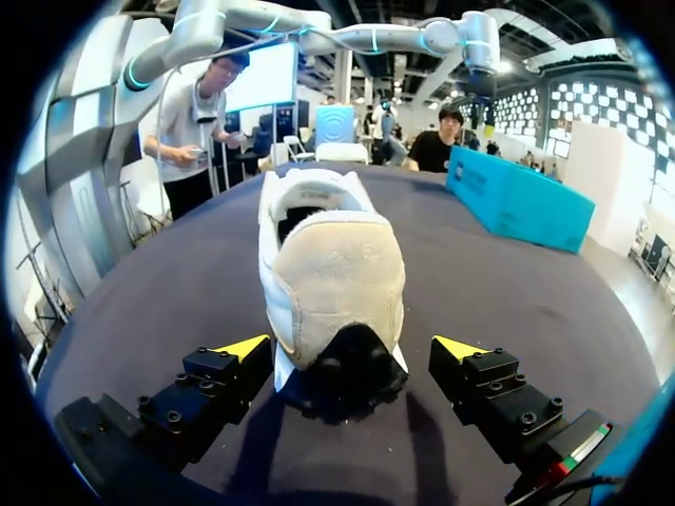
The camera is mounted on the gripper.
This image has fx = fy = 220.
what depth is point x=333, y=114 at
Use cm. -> ~272.7 centimeters
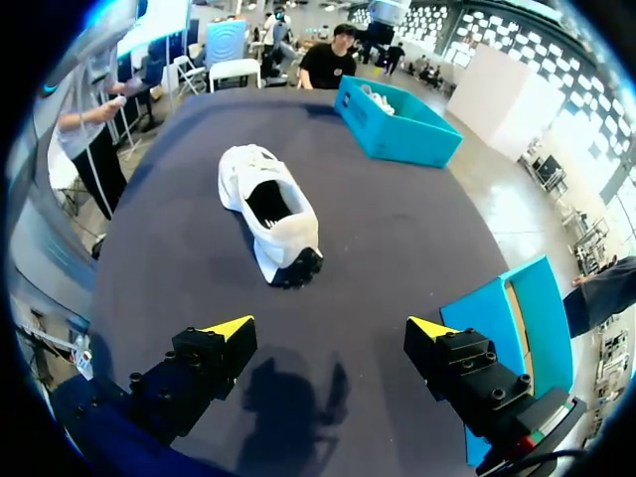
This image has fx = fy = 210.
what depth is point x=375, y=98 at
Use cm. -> ~54.0 centimeters
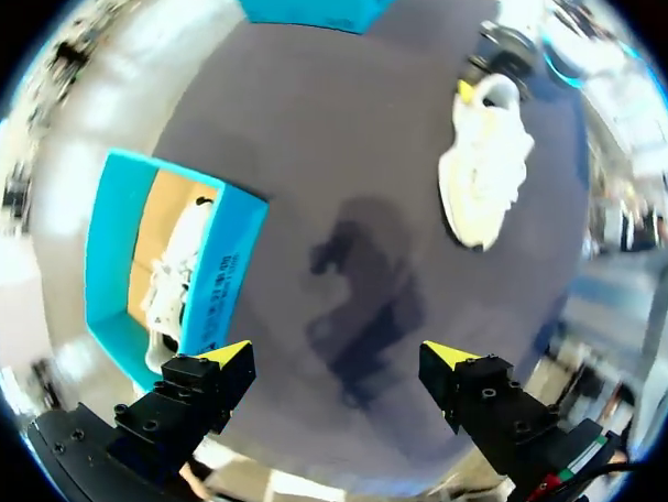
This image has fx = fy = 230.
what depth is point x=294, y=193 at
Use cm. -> ~34.8 centimeters
